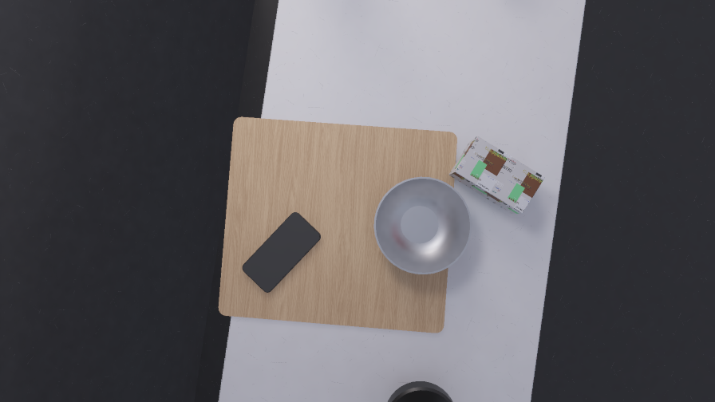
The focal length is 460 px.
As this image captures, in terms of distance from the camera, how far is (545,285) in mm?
810

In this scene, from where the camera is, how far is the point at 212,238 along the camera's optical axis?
64.59 inches

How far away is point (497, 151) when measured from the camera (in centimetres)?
75.3

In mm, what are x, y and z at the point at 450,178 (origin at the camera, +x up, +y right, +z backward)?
(41, 166, -816)

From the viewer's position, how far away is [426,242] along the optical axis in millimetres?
810

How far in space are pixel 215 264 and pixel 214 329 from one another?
0.24m

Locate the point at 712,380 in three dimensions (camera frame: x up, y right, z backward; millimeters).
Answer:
(-651, 1284, -1650)

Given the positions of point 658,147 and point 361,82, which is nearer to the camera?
point 361,82

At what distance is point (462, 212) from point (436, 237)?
67 millimetres

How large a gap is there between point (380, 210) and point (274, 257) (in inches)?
8.23

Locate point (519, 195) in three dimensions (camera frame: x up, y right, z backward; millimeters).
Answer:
(9, 267, -750)

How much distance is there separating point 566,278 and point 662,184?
49.2cm

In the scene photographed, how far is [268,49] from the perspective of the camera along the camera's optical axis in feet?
5.64

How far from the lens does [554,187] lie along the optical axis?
814 millimetres

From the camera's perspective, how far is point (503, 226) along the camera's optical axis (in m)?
0.81

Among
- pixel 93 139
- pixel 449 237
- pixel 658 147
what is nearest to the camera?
pixel 449 237

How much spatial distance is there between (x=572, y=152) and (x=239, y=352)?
139.8 centimetres

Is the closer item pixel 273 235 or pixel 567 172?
pixel 273 235

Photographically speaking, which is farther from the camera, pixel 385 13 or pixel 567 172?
pixel 567 172

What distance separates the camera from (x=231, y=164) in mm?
827

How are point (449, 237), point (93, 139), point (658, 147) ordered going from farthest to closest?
point (658, 147), point (93, 139), point (449, 237)

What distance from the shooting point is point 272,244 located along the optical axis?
0.81m

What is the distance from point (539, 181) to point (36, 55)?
81.9 centimetres
